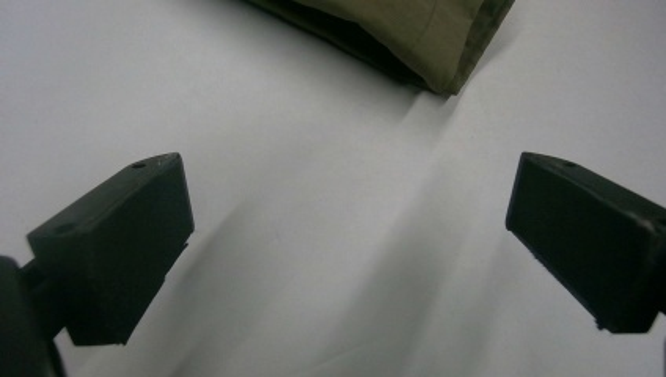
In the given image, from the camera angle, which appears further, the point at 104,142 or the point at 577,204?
the point at 104,142

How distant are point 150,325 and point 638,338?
6.42 inches

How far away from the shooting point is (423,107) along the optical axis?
148 mm

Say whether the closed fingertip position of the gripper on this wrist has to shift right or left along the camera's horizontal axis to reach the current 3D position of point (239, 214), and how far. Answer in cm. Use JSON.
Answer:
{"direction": "left", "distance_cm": 3.5}

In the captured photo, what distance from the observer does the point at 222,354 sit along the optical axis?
0.094m

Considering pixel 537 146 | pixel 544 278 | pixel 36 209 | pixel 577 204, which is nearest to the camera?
pixel 577 204

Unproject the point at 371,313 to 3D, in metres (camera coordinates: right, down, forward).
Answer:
(0.012, 0.039, 0.106)

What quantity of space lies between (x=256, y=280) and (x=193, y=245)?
0.87 inches

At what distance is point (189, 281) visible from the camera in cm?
10.0

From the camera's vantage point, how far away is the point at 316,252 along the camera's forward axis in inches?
4.38

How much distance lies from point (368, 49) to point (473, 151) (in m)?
0.065

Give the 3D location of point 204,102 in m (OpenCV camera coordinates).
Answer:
(-0.048, -0.032, 0.127)

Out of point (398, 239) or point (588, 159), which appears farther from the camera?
point (588, 159)

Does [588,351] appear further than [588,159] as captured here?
No

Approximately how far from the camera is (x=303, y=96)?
138 millimetres

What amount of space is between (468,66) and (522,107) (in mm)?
34

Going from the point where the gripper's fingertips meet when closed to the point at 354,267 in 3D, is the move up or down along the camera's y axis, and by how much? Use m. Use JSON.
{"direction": "down", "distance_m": 0.030}

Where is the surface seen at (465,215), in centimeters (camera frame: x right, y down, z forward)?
(5.0, 1.0, 12.9)

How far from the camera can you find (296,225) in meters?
0.114

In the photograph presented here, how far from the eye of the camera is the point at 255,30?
0.148m

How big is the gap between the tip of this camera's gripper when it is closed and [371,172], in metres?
0.023

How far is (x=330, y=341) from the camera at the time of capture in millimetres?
100

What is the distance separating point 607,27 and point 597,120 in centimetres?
8.4

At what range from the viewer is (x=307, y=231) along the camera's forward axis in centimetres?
11.4

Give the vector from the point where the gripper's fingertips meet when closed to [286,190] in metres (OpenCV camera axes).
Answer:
(-0.021, 0.005, 0.011)

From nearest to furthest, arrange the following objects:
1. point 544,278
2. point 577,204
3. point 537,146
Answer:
point 577,204, point 544,278, point 537,146

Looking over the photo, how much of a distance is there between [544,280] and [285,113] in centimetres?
11.5
